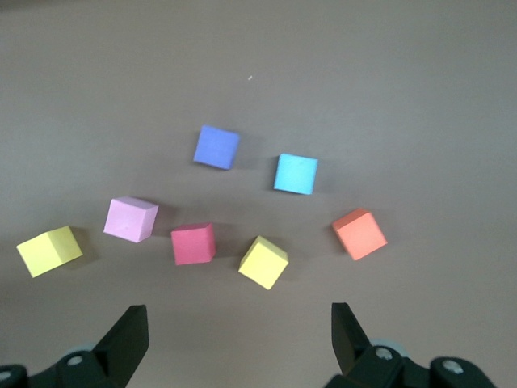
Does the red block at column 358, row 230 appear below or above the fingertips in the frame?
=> In the frame, the red block at column 358, row 230 is above the fingertips.
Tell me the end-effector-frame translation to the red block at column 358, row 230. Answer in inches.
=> The hand-frame displacement from the fingertips to the red block at column 358, row 230 is 7.1 in right, 1.7 in down and 14.2 in forward.
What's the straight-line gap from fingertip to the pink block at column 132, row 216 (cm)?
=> From the end effector fingertips to the pink block at column 132, row 216 it is 42.1 cm.
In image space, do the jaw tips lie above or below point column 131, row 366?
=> The jaw tips appear above point column 131, row 366 in the frame.
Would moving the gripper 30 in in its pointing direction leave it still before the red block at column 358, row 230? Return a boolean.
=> False
